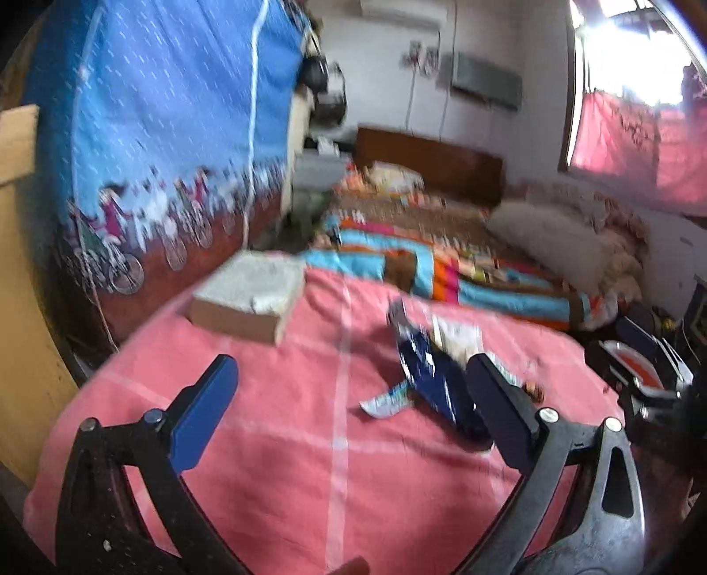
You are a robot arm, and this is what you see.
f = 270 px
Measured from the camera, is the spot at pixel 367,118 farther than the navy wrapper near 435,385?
Yes.
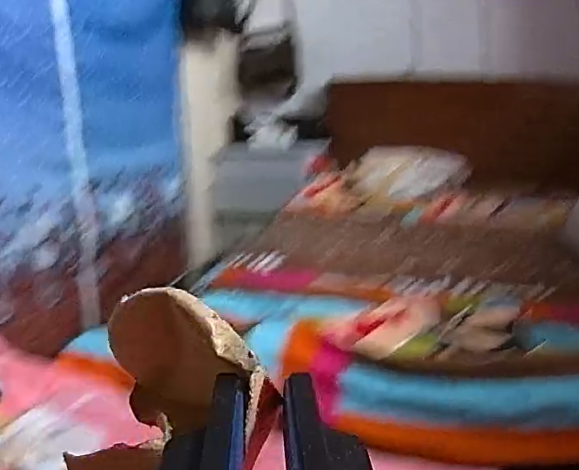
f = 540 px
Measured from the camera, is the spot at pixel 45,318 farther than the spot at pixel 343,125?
No.
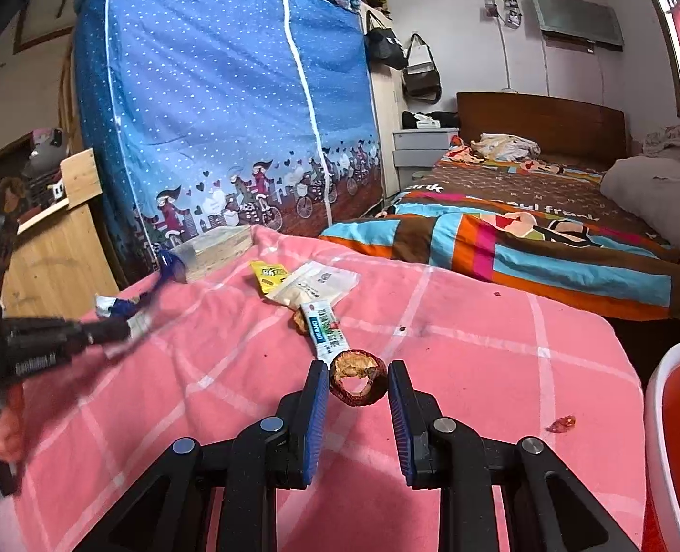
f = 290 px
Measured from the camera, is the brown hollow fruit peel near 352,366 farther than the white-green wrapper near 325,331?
No.
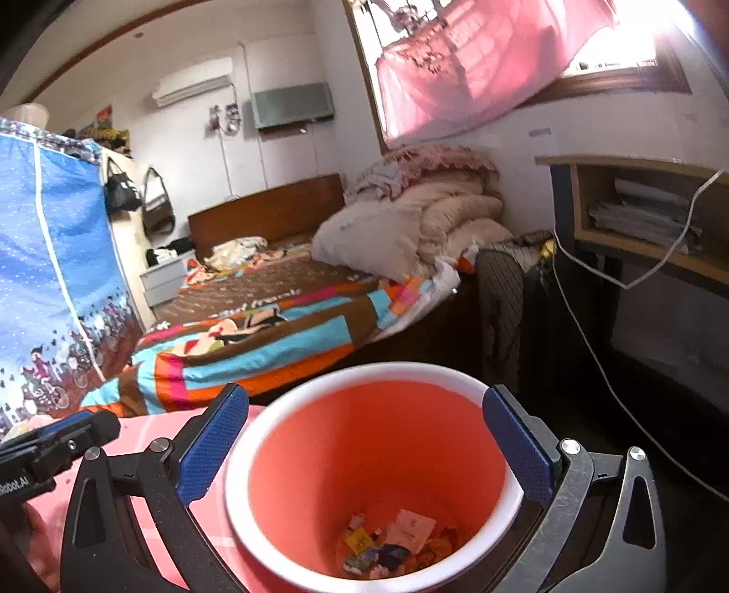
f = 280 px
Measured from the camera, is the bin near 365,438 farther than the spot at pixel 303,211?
No.
